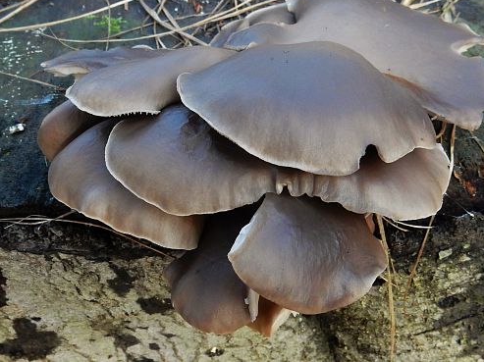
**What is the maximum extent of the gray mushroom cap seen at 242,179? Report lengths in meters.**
0.111 m

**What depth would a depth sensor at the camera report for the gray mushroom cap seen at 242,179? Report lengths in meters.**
0.293 m

